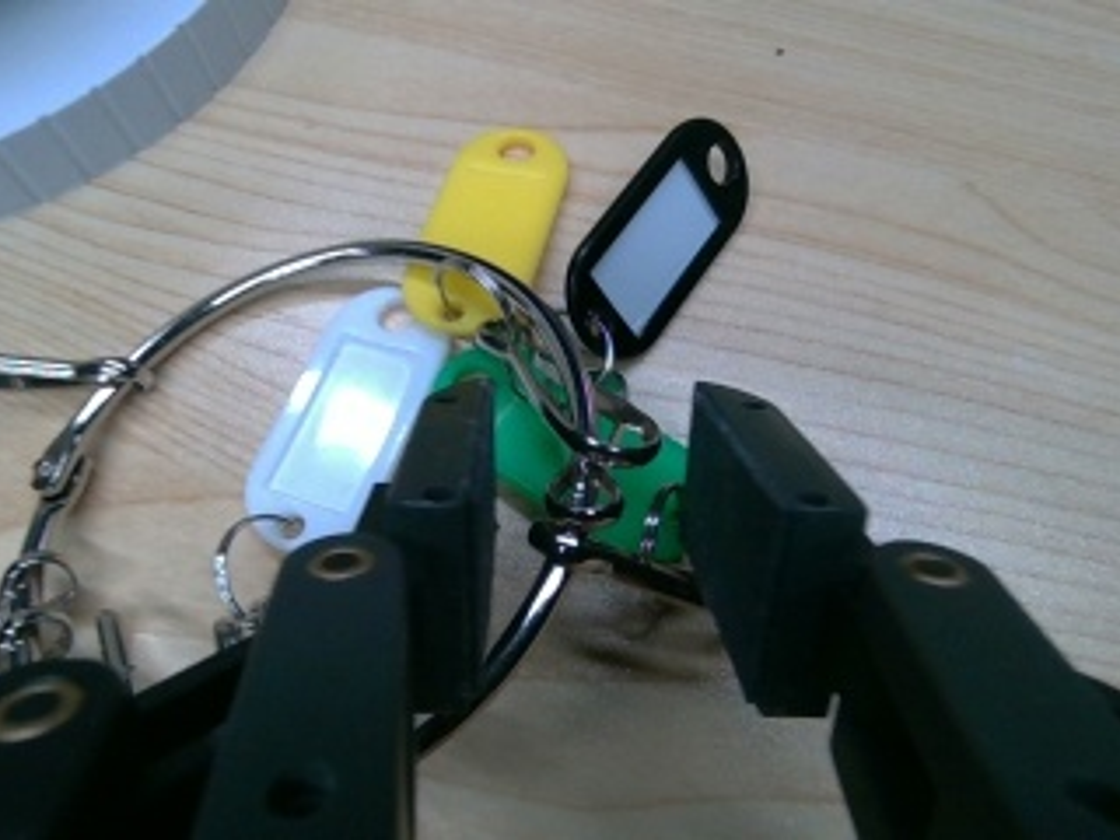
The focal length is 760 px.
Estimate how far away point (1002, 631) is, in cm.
5.8
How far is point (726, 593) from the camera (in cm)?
8.1
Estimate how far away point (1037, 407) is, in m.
0.124
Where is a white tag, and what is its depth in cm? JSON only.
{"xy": [334, 446], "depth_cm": 12.1}
